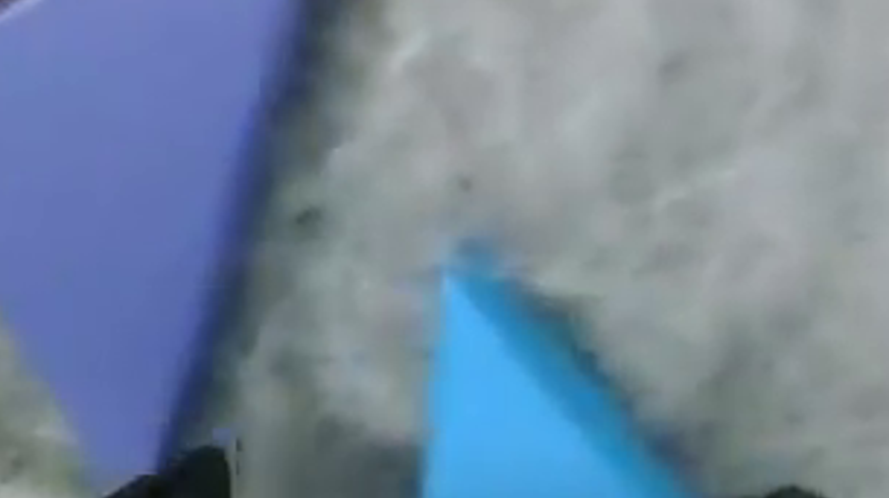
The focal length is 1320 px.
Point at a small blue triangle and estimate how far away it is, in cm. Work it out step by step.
Pixel: (537, 479)
Edges: (419, 466), (684, 473)
Size in the image = √((684 - 419)² + (473 - 466)²) = 265 px
Real size ≈ 2.5 cm
Depth = focal length · real size / size in the image = 1320 · 2.5 / 265 = 12.5 cm
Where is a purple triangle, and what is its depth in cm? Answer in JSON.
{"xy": [126, 147], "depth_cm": 11.0}
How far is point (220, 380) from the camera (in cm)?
12.5
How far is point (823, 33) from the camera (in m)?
0.100
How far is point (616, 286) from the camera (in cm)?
11.3
